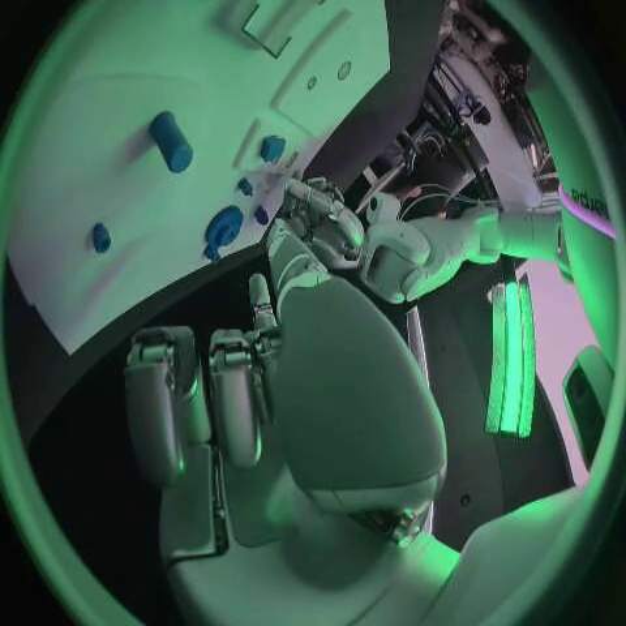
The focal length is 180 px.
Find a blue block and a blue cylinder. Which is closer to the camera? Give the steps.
Blue block: pixel (273, 149), depth ≈ 15.9 cm
Blue cylinder: pixel (176, 153), depth ≈ 6.3 cm
Compare the depths: 6.3 < 15.9
Closer to the camera: blue cylinder
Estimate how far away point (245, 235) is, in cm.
32.3
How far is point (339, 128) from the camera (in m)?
0.24
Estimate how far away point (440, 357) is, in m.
1.64
